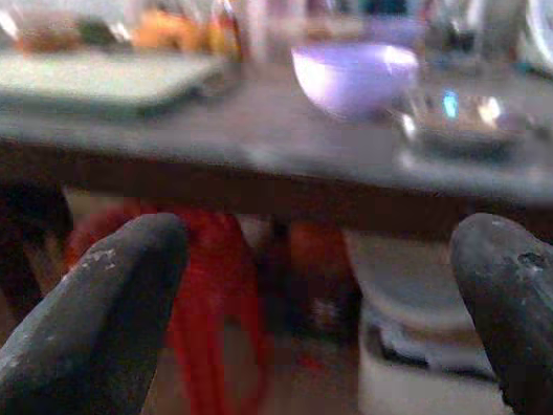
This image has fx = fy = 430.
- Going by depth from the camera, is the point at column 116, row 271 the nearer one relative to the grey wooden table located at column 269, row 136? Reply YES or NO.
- YES
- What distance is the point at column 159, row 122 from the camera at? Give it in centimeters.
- 47.2 centimeters
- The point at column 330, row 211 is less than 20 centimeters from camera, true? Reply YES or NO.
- NO
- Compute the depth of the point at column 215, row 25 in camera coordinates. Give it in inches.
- 27.5 inches
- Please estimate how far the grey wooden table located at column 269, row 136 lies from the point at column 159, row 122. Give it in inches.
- 5.1 inches
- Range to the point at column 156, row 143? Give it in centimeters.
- 42.0 centimeters
